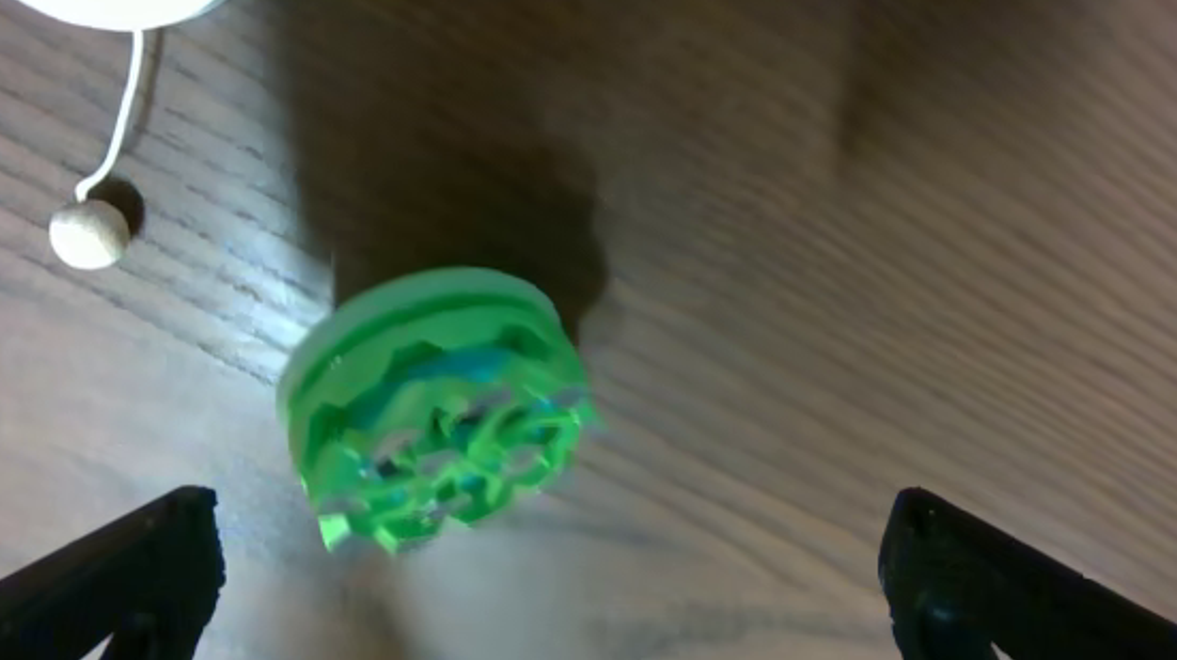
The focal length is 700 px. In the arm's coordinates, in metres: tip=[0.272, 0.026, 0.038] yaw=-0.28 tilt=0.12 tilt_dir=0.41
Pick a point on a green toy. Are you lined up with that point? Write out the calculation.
Green toy: pixel (434, 400)
Going straight down, the gripper lands at: (526, 442)
Gap right in the image ~ -0.014 m
Gap up in the image ~ 0.015 m
Image right, in the arm's axes = (cos(yaw), sin(yaw)) = (cos(-0.28), sin(-0.28)) = (0.961, -0.276)
Image up, in the arm's axes = (-sin(yaw), cos(yaw)) = (0.276, 0.961)
Move = gap right * image right + gap up * image up = -0.014 * (0.961, -0.276) + 0.015 * (0.276, 0.961) = (-0.009, 0.018) m
New position = tip + move = (0.272, 0.026) + (-0.009, 0.018) = (0.263, 0.044) m
Length of the move = sqrt((-0.009)**2 + 0.018**2) = 0.02012 m
Lined up (within 0.02 m)? 0.02012 >= 0.02, so no
